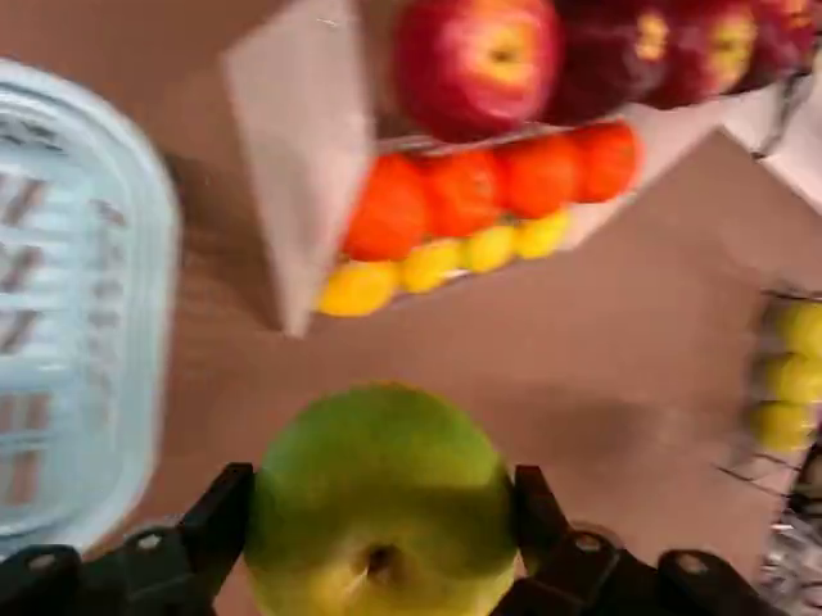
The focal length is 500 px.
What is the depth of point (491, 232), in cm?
50.7
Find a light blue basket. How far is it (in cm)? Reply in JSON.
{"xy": [86, 413], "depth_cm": 31.1}
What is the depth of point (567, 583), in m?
0.085
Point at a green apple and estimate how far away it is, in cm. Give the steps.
Position in the image: (380, 507)
Endpoints: (253, 499), (510, 499)
Span in pixels = 510 - 253 = 257 px
True span ~ 6.9 cm
Distance = focal length * true span / span in pixels = 500 * 6.9 / 257 = 13.4 cm
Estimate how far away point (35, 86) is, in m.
0.195
